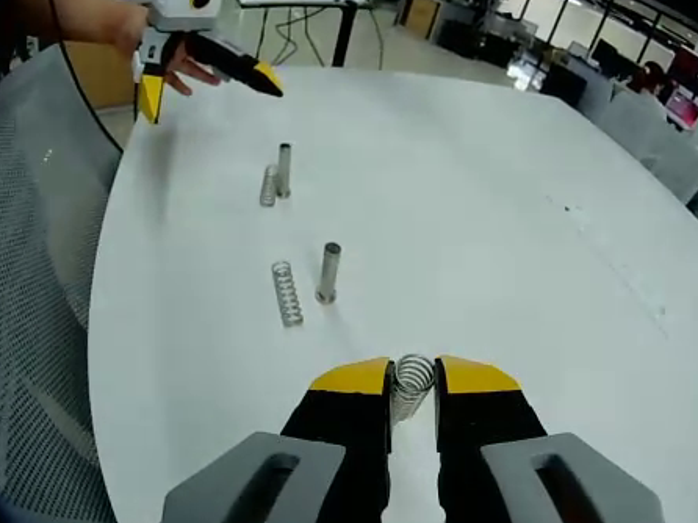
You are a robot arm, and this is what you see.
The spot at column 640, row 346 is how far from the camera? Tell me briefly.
Somewhere near 10.3 inches.
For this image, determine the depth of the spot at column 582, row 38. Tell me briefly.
Somewhere near 140.1 inches.
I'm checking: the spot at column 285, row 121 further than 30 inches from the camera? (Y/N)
N
